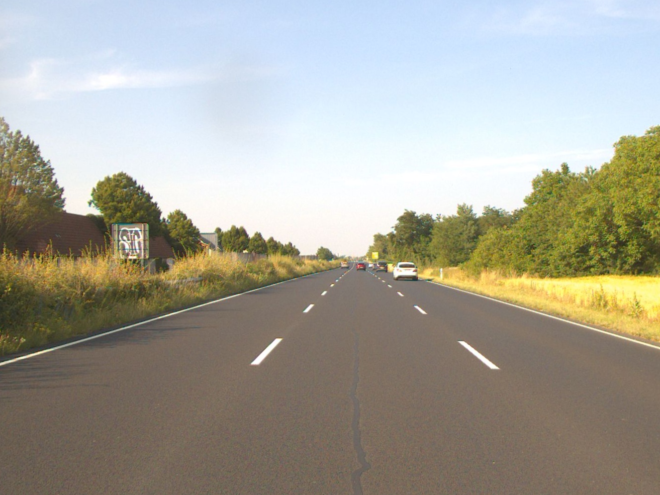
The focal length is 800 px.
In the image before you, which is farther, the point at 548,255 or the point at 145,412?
the point at 548,255

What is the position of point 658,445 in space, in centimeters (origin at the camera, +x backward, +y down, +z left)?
(-662, 159, -277)

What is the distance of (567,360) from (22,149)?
54.6m

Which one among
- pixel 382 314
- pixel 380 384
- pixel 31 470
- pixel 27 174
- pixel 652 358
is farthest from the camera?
pixel 27 174

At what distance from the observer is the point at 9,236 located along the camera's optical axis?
62.3m

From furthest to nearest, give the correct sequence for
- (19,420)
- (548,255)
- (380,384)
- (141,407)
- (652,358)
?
1. (548,255)
2. (652,358)
3. (380,384)
4. (141,407)
5. (19,420)

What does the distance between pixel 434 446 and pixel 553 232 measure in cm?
6632

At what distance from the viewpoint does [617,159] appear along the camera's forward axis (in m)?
61.1

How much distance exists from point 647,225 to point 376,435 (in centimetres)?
5215

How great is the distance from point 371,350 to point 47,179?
2001 inches

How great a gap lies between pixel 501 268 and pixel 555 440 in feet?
189

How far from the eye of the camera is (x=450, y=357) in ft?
40.6

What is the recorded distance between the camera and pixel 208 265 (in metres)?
34.9

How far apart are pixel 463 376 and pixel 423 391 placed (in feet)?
4.64

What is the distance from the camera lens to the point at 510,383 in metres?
9.91

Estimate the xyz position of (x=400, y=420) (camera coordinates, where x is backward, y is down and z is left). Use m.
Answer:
(-7.62, 1.57, -0.67)

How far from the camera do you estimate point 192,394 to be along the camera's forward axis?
912 cm

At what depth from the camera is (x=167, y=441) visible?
22.3 feet

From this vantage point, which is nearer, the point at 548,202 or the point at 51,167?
the point at 51,167

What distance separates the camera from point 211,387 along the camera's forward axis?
9.50 m

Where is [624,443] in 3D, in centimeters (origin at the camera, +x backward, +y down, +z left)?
(-675, 160, -252)

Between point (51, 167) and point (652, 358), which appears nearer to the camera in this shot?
point (652, 358)

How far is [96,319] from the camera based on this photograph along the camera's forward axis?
17.8m
